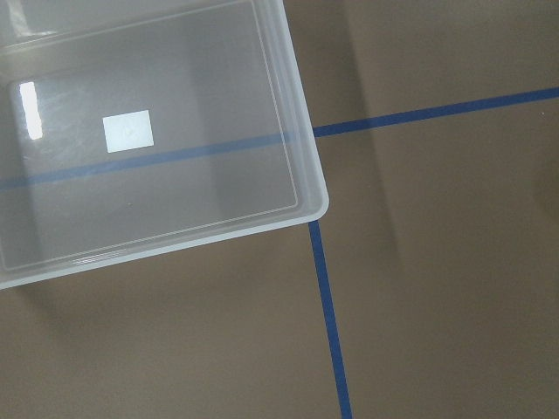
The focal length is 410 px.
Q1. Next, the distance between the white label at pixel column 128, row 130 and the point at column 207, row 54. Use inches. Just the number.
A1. 4.1

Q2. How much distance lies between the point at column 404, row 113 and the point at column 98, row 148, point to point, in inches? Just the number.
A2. 11.7

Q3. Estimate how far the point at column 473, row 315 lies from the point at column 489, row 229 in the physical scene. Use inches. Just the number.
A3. 3.3

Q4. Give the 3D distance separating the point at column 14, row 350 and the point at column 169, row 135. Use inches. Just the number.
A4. 9.9

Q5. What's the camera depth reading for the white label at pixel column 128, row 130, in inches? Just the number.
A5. 15.3

